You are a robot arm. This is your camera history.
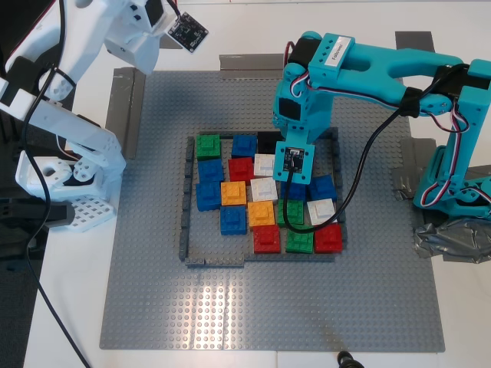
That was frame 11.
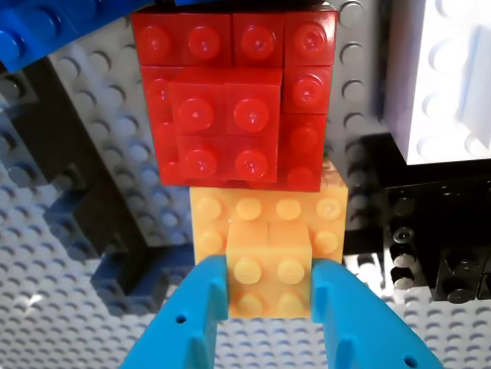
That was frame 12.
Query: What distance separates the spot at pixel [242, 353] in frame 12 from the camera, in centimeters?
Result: 14.6 cm
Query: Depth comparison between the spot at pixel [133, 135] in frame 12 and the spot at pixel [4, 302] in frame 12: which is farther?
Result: The spot at pixel [4, 302] in frame 12
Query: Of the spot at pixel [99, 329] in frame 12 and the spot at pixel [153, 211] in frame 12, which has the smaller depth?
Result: The spot at pixel [153, 211] in frame 12
